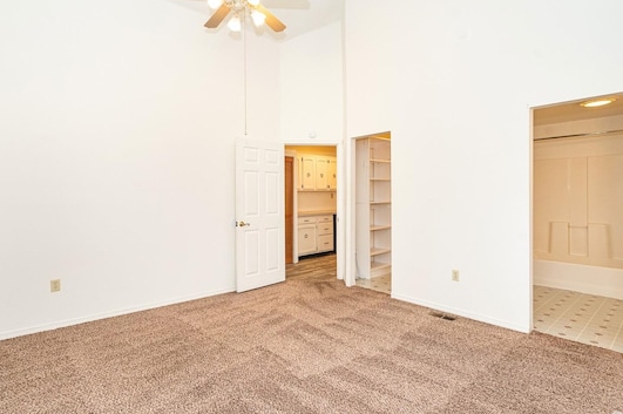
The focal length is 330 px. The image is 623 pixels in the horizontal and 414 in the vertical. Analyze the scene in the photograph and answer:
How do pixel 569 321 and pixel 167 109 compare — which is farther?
pixel 167 109

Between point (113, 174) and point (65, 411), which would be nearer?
point (65, 411)

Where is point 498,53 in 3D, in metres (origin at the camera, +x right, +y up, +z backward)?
(1.79, 1.48, -3.05)

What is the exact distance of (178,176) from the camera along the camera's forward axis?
4099 millimetres

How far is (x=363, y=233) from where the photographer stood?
5041 millimetres

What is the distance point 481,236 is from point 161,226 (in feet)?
11.7

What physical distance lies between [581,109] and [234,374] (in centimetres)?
484

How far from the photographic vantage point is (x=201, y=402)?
2.16 m

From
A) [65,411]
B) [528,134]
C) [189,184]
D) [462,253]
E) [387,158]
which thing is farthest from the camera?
[387,158]

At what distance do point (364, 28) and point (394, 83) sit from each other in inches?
37.0

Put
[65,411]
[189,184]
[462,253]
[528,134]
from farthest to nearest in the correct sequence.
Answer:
[189,184] > [462,253] > [528,134] > [65,411]

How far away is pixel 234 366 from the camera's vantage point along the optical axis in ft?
8.51

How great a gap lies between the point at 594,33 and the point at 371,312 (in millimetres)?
3217

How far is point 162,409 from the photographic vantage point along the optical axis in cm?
211

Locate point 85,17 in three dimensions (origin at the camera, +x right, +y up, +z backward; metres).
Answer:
(-2.35, 1.99, -3.41)

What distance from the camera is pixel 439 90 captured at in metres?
3.51

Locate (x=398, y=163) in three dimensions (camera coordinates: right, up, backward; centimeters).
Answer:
(106, 53, -396)

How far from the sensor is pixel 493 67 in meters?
3.09

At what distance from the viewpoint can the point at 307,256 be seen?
268 inches

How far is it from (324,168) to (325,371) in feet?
16.5

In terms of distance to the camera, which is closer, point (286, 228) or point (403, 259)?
point (403, 259)

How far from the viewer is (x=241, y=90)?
462 cm

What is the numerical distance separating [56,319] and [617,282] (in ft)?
20.8
